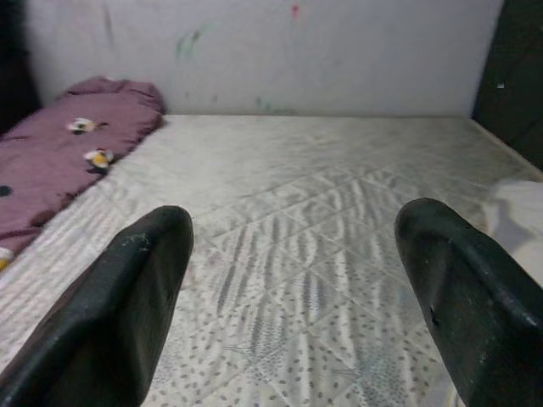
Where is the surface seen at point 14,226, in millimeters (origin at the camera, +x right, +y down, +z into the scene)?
(-541, 50, 724)

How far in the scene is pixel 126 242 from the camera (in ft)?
0.24

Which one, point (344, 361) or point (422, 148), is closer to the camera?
point (344, 361)

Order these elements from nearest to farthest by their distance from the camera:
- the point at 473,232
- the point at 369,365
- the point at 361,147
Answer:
the point at 473,232, the point at 369,365, the point at 361,147

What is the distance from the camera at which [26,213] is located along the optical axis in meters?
0.77

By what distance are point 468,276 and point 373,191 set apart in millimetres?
834

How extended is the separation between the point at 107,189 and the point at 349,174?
0.65 metres

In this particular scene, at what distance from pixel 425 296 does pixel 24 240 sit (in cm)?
83.6

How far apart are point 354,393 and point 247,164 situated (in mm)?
700

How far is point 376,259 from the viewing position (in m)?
0.66

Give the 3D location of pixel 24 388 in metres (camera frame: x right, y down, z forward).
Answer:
(-0.036, 0.027, 0.050)

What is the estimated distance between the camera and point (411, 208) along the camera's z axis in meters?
0.10

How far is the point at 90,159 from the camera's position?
39.00 inches

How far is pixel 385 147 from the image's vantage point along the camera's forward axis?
3.618ft

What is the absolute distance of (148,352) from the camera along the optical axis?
0.07m

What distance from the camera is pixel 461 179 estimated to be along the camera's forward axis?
3.021 ft

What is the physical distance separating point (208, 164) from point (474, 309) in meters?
0.99

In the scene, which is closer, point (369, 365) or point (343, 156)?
point (369, 365)

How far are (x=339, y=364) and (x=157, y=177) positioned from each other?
0.70m

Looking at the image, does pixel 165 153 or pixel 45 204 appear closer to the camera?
pixel 45 204

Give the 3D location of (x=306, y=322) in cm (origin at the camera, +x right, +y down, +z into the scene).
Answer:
(5.1, 18.4, 53.2)

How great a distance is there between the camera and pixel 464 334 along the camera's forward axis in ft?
0.23

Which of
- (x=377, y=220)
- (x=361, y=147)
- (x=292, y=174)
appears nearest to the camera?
(x=377, y=220)
